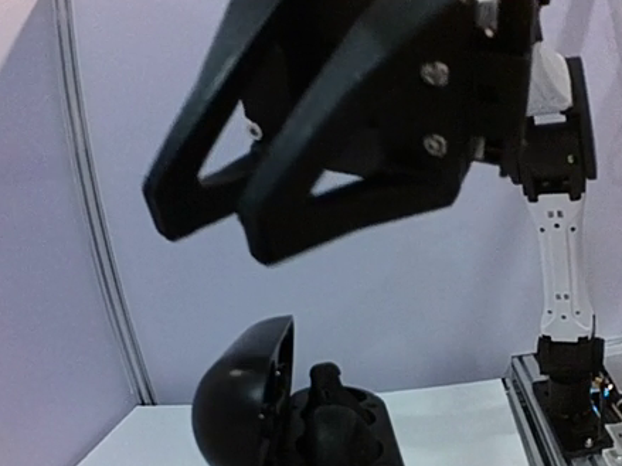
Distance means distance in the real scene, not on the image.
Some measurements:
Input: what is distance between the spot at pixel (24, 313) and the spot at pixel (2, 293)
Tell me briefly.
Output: Estimated: 57 mm.
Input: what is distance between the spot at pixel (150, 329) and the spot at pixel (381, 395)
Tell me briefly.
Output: Estimated: 473 mm.
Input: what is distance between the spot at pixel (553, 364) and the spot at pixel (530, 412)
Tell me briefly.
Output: Estimated: 120 mm.
